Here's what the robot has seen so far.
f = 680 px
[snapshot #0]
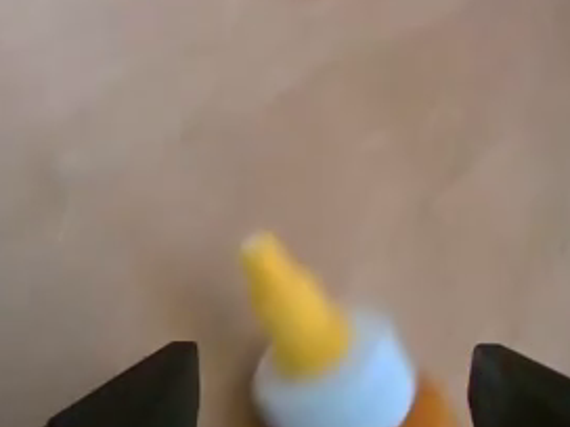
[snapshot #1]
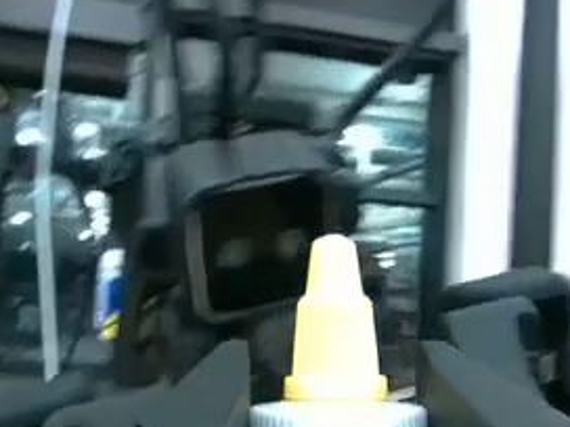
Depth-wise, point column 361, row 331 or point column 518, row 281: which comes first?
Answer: Point column 361, row 331
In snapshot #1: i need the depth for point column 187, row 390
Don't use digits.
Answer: Eight centimetres
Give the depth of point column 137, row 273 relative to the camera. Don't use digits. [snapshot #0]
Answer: Twelve centimetres
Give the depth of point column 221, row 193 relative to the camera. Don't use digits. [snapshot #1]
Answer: Twenty centimetres
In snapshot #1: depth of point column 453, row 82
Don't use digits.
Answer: Two hundred fifty-six centimetres
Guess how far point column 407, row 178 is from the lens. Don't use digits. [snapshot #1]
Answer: Two hundred fifty-nine centimetres
